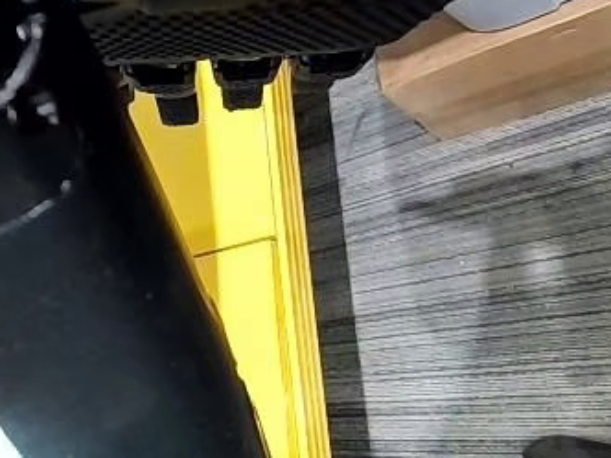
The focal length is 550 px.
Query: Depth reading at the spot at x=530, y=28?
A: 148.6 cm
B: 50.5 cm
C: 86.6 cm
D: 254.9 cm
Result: B
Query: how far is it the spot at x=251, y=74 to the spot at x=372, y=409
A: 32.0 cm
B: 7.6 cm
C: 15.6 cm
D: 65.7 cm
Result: D
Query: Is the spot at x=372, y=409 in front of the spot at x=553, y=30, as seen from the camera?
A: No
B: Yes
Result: A
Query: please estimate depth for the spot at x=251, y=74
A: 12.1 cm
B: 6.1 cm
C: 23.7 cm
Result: A
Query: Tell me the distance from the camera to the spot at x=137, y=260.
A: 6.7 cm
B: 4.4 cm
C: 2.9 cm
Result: A
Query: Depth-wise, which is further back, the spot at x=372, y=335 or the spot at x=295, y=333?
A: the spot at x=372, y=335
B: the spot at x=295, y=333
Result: A
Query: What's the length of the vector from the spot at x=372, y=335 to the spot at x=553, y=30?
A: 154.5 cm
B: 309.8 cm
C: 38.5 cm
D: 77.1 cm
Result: C
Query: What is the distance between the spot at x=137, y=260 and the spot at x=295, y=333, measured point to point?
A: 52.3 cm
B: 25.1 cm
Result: A
